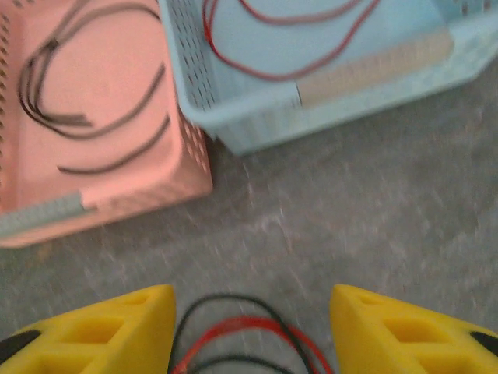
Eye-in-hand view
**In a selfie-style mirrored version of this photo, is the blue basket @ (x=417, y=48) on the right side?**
No.

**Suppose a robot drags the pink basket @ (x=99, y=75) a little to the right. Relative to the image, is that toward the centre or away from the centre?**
Toward the centre.

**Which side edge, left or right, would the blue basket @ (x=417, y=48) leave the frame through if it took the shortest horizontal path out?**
Right.

